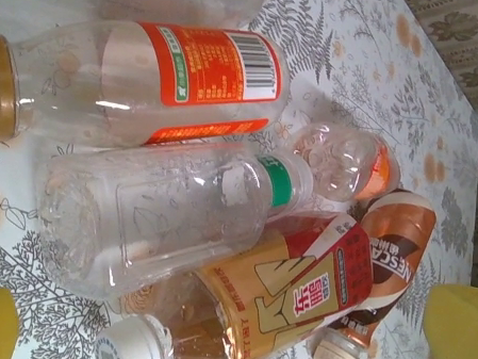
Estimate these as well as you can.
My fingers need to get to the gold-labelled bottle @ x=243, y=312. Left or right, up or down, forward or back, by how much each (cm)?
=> 1.1 cm right, 8.0 cm down, 7.3 cm forward
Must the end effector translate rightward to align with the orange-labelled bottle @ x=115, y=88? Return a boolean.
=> false
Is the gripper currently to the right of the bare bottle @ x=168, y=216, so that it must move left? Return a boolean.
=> true
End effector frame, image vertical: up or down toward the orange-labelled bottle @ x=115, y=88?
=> up
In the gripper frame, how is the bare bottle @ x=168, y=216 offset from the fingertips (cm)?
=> 2.2 cm left, 3.0 cm down, 7.8 cm forward
